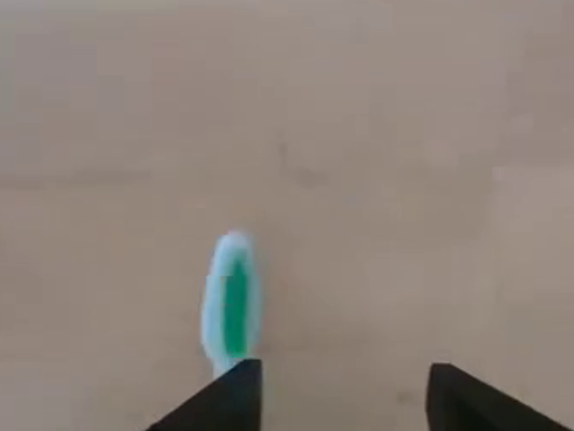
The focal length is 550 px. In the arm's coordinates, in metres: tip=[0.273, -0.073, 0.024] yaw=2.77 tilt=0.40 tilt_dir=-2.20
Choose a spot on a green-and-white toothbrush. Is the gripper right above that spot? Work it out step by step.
Green-and-white toothbrush: pixel (232, 304)
Going straight down, the gripper lands at: (317, 366)
Offset right in the picture: about -0.022 m
Offset up in the picture: about 0.016 m
Picture right, in the arm's axes = (cos(yaw), sin(yaw)) = (cos(2.77), sin(2.77)) = (-0.932, 0.363)
Picture up, in the arm's axes = (-sin(yaw), cos(yaw)) = (-0.363, -0.932)
Move = offset right * picture right + offset up * picture up = -0.022 * (-0.932, 0.363) + 0.016 * (-0.363, -0.932) = (0.015, -0.023) m
Target = tip + move = (0.273, -0.073) + (0.015, -0.023) = (0.288, -0.096) m
Distance to move = sqrt(0.015^2 + (-0.023)^2) = 0.027 m
Lined up (within 0.02 m)? 0.027 >= 0.02, so no
